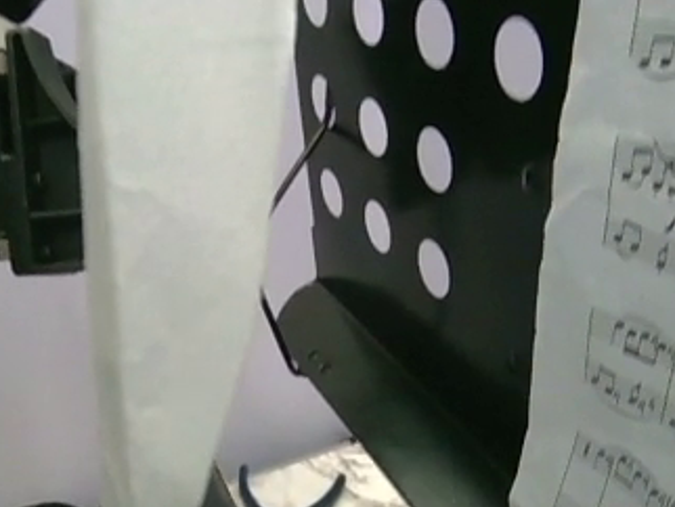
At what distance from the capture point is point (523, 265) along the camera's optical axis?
265 millimetres

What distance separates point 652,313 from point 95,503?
2.694 feet

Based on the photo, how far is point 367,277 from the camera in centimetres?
37.5

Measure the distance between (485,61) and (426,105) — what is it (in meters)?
0.040

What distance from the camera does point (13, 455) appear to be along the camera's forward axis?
0.824 meters

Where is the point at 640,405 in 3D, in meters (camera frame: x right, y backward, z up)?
(0.075, -0.215, -0.039)

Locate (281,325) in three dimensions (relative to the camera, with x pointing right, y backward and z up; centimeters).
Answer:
(-2.8, -41.6, -3.7)

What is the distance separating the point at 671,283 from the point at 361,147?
168 millimetres

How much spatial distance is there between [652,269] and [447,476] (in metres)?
0.135

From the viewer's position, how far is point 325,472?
3.153 ft

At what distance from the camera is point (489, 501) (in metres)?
0.293

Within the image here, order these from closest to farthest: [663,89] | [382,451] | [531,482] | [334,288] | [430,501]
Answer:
1. [663,89]
2. [531,482]
3. [430,501]
4. [382,451]
5. [334,288]

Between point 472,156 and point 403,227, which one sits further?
point 403,227

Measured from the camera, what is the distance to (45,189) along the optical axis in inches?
13.35

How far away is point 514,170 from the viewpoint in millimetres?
257

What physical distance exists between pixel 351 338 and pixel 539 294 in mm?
165

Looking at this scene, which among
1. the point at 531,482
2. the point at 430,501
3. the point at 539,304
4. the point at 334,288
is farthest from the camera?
the point at 334,288

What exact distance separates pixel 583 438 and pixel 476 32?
0.121m

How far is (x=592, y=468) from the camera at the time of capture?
23.4 centimetres

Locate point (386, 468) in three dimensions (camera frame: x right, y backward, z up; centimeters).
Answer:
(1.9, -32.0, -8.4)

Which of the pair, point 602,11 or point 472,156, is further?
point 472,156

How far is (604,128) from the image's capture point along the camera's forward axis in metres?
0.205

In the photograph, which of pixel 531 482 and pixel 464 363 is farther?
pixel 464 363
